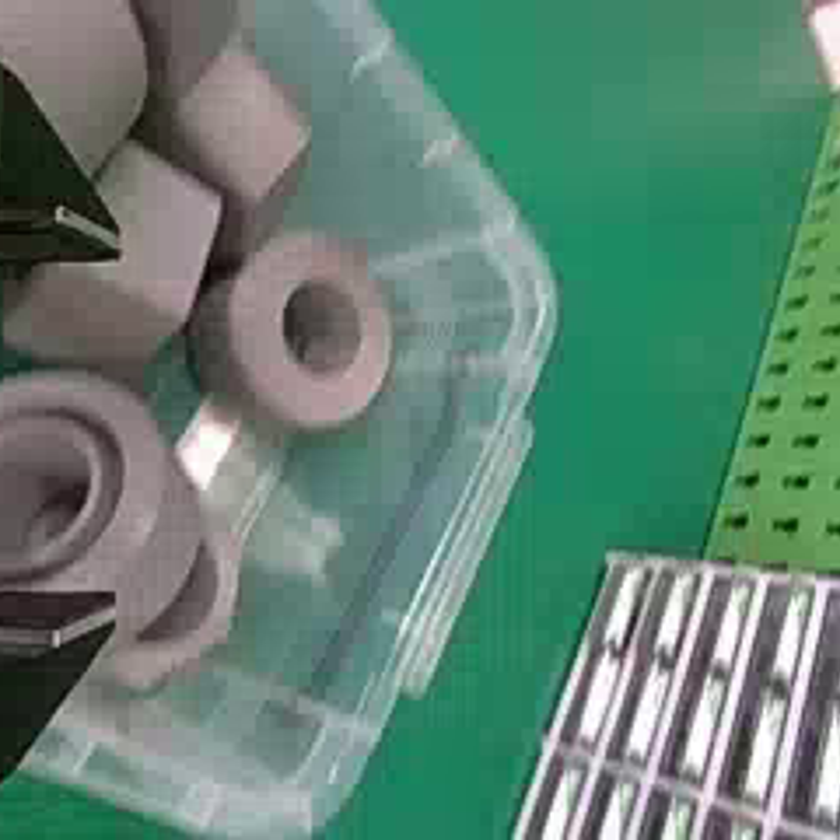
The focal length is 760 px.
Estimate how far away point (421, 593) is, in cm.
30.9
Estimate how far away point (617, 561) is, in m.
0.638
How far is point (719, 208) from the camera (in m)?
0.816
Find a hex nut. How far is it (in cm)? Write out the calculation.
Location: (96, 313)
Edge pixels: (54, 362), (195, 179)
Span in pixels = sqrt((195 - 54)**2 + (362 - 179)**2) = 231 px
True span ~ 8.9 cm
Distance = focal length * true span / span in pixels = 760 * 8.9 / 231 = 29.3 cm
